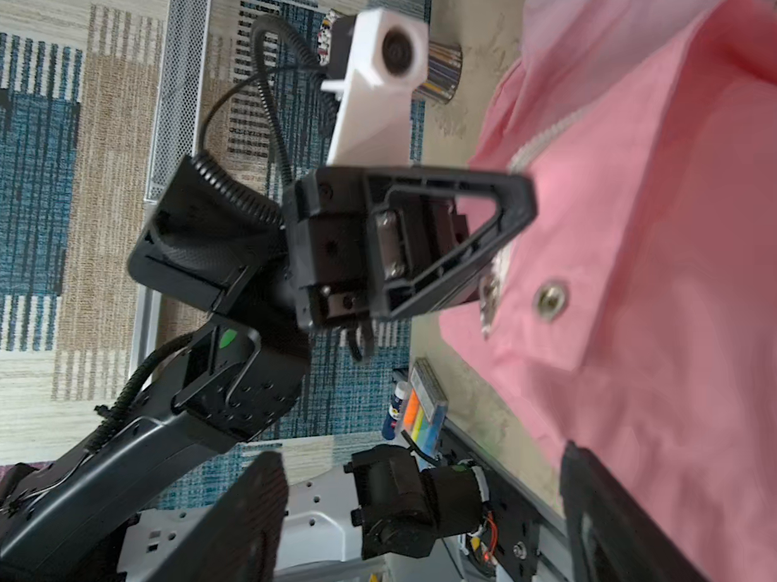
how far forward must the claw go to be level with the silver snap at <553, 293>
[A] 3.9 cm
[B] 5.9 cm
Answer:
B
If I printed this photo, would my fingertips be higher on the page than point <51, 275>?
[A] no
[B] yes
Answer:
A
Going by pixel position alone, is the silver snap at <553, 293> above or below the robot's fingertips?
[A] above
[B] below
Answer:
A
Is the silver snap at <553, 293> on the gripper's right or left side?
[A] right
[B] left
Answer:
A
